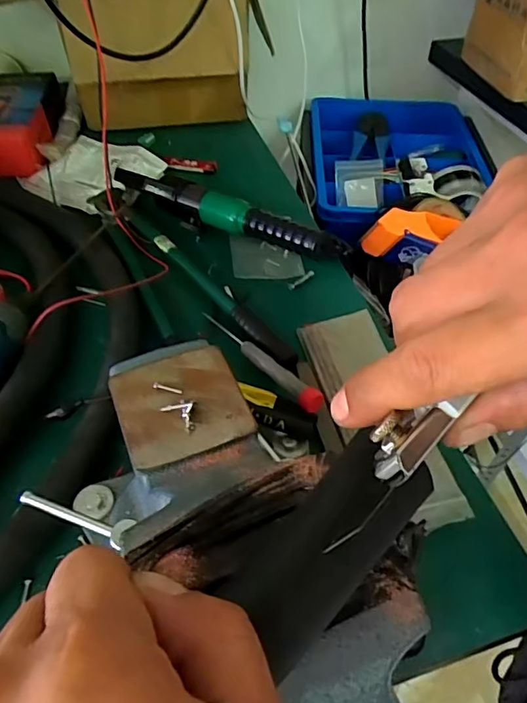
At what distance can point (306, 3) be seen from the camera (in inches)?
35.05

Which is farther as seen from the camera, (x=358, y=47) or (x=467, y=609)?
(x=358, y=47)

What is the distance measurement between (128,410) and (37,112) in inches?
23.11

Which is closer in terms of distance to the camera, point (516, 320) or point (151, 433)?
point (516, 320)

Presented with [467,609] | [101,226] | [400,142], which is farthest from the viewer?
[400,142]

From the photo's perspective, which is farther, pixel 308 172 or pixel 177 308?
pixel 308 172

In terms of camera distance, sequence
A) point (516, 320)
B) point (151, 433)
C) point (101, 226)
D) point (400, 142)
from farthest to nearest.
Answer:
point (400, 142), point (101, 226), point (151, 433), point (516, 320)

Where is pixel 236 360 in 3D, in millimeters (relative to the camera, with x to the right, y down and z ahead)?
(-26, 9, 507)

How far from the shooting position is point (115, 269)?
1.897ft

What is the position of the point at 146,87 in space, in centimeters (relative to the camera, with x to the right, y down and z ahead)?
(-16.4, -37.1, 73.7)

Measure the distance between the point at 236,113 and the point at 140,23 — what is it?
18.1cm

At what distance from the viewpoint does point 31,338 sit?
0.47m

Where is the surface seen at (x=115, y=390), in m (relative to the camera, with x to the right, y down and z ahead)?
(-0.093, 0.025, 0.330)

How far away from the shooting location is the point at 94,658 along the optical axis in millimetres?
106

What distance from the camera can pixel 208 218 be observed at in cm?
61.5

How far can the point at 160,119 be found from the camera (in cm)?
80.1

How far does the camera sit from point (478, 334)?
0.14 metres

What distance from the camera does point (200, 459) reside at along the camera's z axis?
0.989 ft

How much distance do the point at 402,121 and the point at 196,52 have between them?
1.704 feet

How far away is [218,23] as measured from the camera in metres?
0.64

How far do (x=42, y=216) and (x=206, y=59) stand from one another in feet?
1.00

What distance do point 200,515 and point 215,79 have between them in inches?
27.54

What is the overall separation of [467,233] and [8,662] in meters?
0.17
